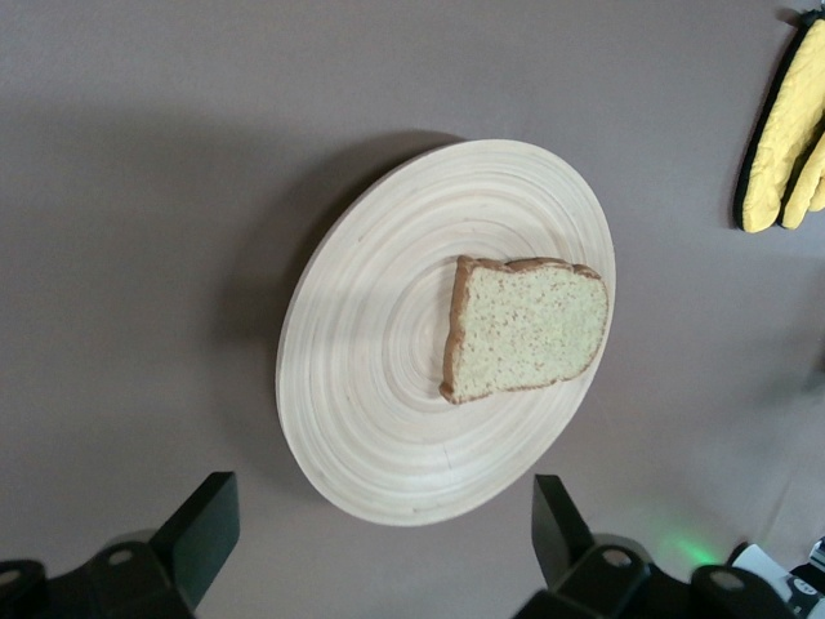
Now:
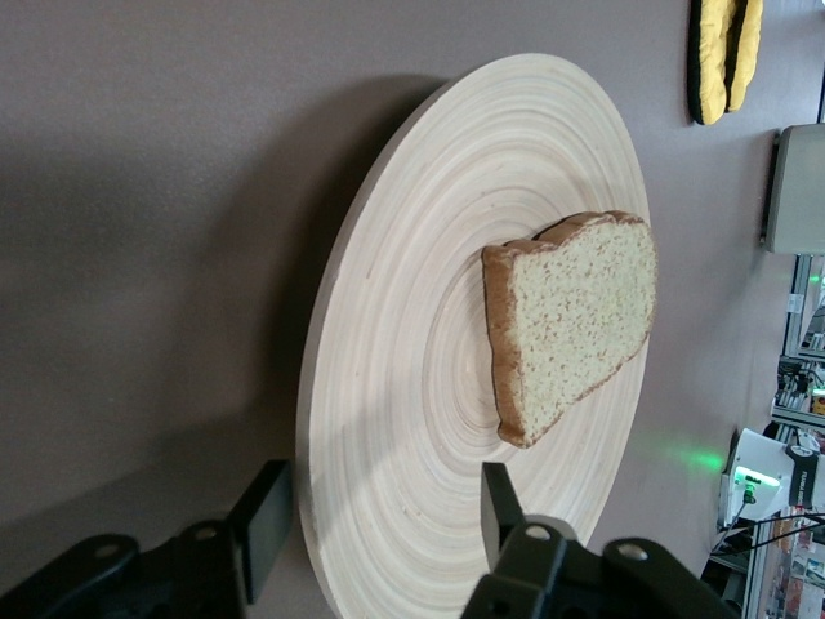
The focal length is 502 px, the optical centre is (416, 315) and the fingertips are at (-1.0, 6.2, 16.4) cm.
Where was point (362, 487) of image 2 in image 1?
[321, 355]
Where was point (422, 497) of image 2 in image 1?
[363, 396]
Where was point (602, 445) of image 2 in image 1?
[527, 440]
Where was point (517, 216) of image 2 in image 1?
[495, 243]
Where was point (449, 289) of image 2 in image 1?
[425, 272]
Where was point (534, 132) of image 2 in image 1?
[516, 190]
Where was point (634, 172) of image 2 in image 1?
[606, 241]
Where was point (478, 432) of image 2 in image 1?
[423, 380]
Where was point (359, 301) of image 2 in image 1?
[349, 251]
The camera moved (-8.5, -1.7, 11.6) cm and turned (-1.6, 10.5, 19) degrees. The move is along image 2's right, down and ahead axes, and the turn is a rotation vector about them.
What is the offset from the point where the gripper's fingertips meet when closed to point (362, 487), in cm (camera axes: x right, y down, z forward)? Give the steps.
In image 1: (321, 355)
Lens distortion: small
Without the rotation = (321, 355) rotated by (1.6, -10.5, -19) degrees = (241, 389)
Shift in x = 241 - 362 = -121 px
Pixels from centre = 241 - 416 = -175 px
Depth = (focal length * move right - pixels from centre * move ahead) / shift = (502 * (-8.5) - (-175) * 11.6) / (-121) = (-4267 - (-2030)) / (-121) = -2237 / (-121) = 18.5 cm
Right of the camera = (x - centre x) * depth / focal length = (362 - 416) * 18.5 / 502 = -2.0 cm
Down from the camera = (y - centre y) * depth / focal length = (487 - 315) * 18.5 / 502 = 6.3 cm
Offset = (right, down, depth) - fingertips = (-2.0, 6.3, 18.5) - (-1.0, 6.2, 16.4) = (-1.0, 0.1, 2.1) cm
Between the fingers? no
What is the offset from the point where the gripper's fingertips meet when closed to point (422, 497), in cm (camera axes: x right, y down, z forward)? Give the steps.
In image 1: (363, 396)
Lens distortion: small
Without the rotation = (363, 396) rotated by (1.6, -10.5, -19) degrees = (298, 413)
Shift in x = 298 - 422 = -124 px
Pixels from centre = 298 - 416 = -118 px
Depth = (focal length * move right - pixels from centre * move ahead) / shift = (502 * (-8.5) - (-118) * 11.6) / (-124) = (-4267 - (-1368.8)) / (-124) = -2898.2 / (-124) = 23.4 cm
Right of the camera = (x - centre x) * depth / focal length = (422 - 416) * 23.4 / 502 = 0.3 cm
Down from the camera = (y - centre y) * depth / focal length = (497 - 315) * 23.4 / 502 = 8.5 cm
Offset = (right, down, depth) - fingertips = (0.3, 8.5, 23.4) - (-1.0, 6.2, 16.4) = (1.3, 2.3, 7.0) cm
Between the fingers? no
